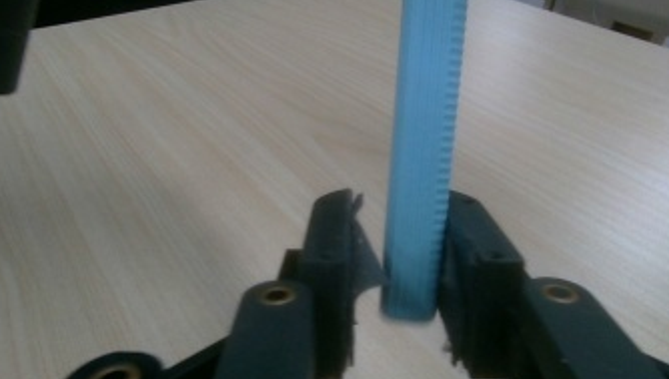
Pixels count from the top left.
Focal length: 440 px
Between the handle near (425, 107) and pixel (441, 341), the nearer to the camera turns out to be the handle near (425, 107).
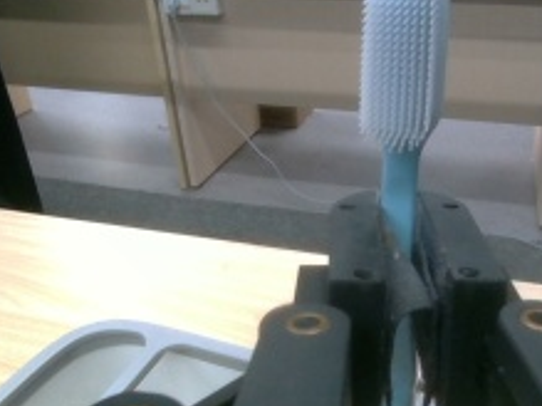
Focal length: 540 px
Between pixel (11, 268) and the light blue toothbrush near (404, 40), the nearer to the camera turns out to be the light blue toothbrush near (404, 40).
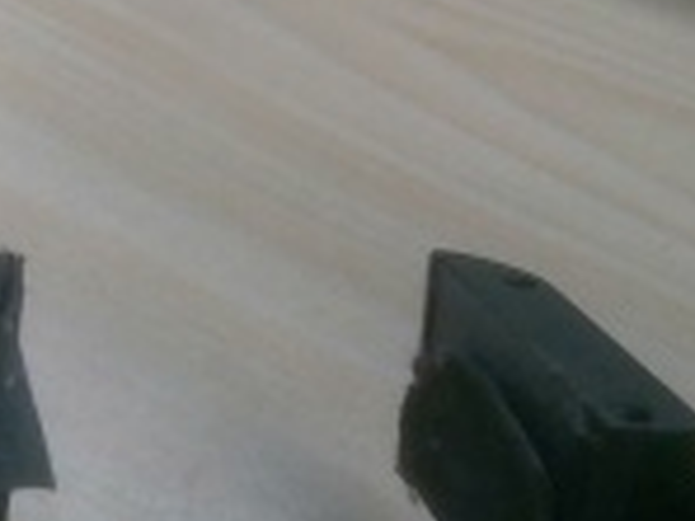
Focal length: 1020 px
Between pixel (359, 232) and pixel (575, 434), the nearer to the camera turns out to be pixel (575, 434).
